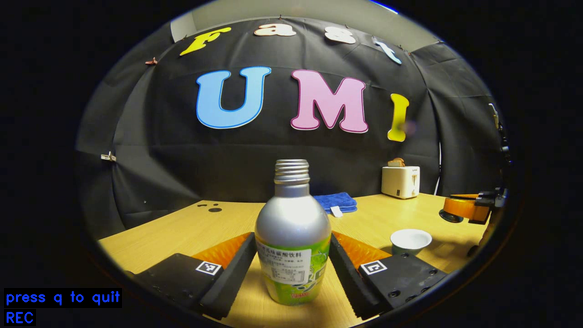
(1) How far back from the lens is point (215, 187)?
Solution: 56.9 cm
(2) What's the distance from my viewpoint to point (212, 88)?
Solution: 47.0 cm
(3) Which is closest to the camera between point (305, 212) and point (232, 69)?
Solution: point (305, 212)
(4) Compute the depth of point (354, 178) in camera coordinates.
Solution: 64.6 cm
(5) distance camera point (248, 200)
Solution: 60.3 cm
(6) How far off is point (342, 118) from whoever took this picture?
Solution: 56.5 cm
